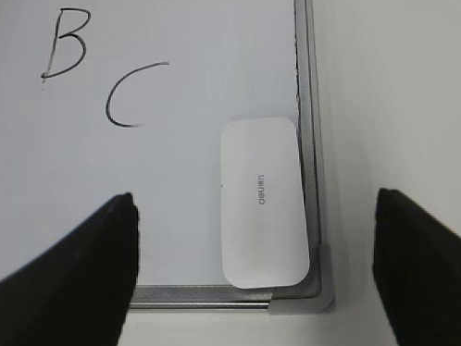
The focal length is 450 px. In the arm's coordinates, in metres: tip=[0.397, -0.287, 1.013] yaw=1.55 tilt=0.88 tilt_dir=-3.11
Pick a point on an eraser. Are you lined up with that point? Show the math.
Eraser: at (264, 202)
Spot straight below the gripper: (269, 299)
Offset right in the image ≈ -0.002 m
Offset up in the image ≈ 0.069 m
Image right, in the arm's axes = (cos(yaw), sin(yaw)) = (cos(1.55), sin(1.55)) = (0.021, 1.000)
Image up, in the arm's axes = (-sin(yaw), cos(yaw)) = (-1.000, 0.021)
Move = offset right * image right + offset up * image up = -0.002 * (0.021, 1.000) + 0.069 * (-1.000, 0.021) = (-0.069, -0.001) m
Goal = tip + move = (0.397, -0.287) + (-0.069, -0.001) = (0.328, -0.288) m
Length of the move = sqrt((-0.069)^2 + (-0.001)^2) = 0.069 m
Lined up (within 0.02 m)? 0.069 >= 0.02, so no
